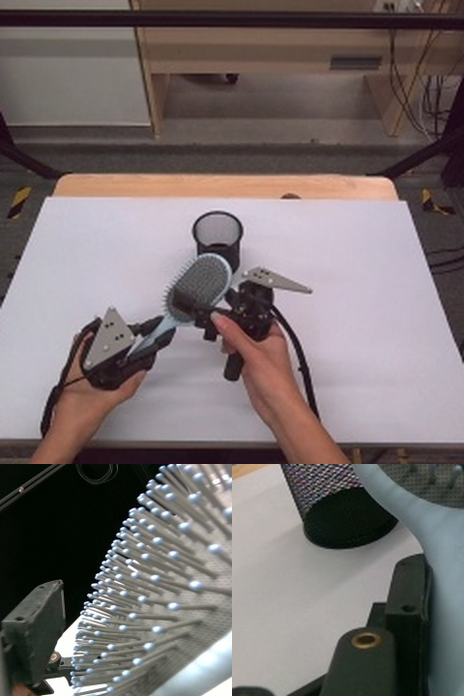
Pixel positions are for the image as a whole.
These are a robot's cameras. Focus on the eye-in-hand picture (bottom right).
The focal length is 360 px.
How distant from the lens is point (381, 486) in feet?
0.320

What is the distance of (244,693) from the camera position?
69 millimetres

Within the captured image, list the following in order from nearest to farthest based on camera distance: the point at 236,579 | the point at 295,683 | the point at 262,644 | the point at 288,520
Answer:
the point at 295,683
the point at 262,644
the point at 236,579
the point at 288,520

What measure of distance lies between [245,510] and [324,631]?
0.616 feet

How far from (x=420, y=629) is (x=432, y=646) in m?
0.017

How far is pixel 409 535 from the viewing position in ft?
0.912

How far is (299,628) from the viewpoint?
0.236 m

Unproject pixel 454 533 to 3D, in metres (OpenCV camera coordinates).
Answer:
(0.028, -0.012, 0.091)

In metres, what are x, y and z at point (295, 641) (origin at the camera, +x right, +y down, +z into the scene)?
(-0.030, 0.037, 0.228)

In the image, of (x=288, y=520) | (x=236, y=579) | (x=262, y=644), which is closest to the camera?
(x=262, y=644)

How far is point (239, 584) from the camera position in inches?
11.14

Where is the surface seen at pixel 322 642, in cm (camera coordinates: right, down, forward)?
(-1.4, 3.7, 22.2)

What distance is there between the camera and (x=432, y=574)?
93mm

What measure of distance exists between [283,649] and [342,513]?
0.104 metres

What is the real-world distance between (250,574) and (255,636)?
2.53 inches

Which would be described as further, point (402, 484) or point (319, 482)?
point (319, 482)

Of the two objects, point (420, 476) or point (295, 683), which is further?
point (295, 683)

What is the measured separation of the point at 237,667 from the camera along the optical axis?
0.741ft

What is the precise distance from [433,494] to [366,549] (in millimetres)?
184

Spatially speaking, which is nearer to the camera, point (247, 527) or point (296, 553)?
point (296, 553)

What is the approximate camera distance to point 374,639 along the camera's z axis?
0.073m

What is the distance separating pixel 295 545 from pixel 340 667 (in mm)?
246

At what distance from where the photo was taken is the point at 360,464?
100mm
